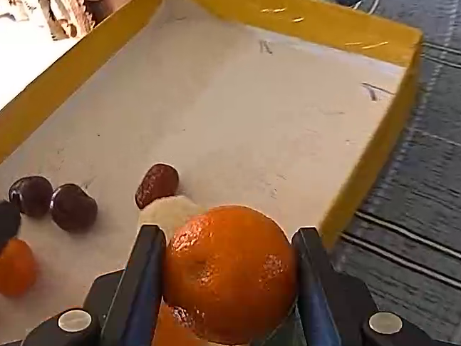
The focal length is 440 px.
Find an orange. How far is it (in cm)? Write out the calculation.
Position in the image: (229, 264)
Edges: (163, 275), (296, 275)
Span in pixels = 296 - 163 = 133 px
True span: about 3.2 cm
Distance from the camera = focal length * true span / span in pixels = 440 * 3.2 / 133 = 10.6 cm
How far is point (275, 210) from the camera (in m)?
0.236
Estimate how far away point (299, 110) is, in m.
0.281
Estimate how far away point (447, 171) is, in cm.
22.8
